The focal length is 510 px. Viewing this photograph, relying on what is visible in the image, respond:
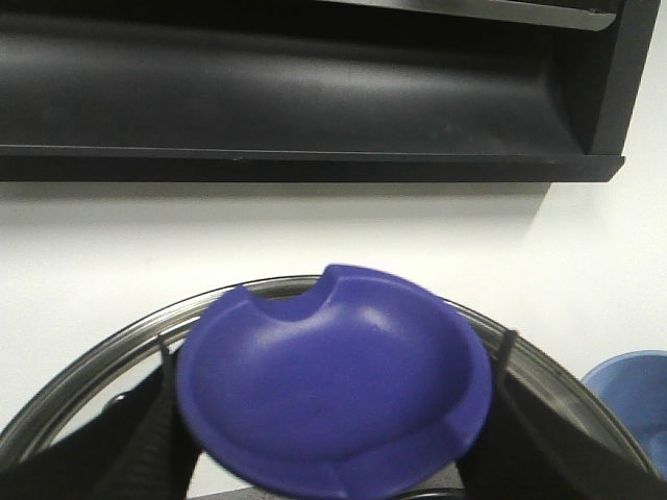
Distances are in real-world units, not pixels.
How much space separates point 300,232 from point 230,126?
0.122 m

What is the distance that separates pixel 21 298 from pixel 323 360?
0.373 metres

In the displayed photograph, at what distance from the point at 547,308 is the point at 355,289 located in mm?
494

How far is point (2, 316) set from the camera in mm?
387

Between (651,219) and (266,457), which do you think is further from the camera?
(651,219)

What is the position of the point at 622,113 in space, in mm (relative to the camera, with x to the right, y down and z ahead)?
(242, -96, 432)

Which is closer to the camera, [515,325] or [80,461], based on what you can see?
[80,461]

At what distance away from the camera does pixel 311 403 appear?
3.71 inches

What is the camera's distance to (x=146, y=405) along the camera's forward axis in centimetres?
7.8

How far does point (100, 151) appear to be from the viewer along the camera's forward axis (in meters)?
0.318

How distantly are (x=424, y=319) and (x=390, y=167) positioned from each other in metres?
0.286

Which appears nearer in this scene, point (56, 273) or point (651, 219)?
point (56, 273)

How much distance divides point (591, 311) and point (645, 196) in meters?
0.135

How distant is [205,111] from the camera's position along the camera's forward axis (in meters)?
0.358

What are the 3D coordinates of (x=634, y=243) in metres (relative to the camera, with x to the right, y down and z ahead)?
(0.323, 0.018, 0.555)

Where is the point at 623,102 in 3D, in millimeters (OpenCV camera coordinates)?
(241, -104, 430)

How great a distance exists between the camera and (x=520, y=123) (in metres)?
0.442

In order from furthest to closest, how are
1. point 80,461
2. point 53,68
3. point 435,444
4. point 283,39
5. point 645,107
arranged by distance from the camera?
point 645,107, point 283,39, point 53,68, point 435,444, point 80,461

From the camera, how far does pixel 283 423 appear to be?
9.1 centimetres

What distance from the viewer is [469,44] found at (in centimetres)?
43.7

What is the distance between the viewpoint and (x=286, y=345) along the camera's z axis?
0.326 feet

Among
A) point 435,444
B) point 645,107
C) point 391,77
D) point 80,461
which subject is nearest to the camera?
point 80,461

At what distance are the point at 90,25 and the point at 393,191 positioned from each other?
26.8 centimetres
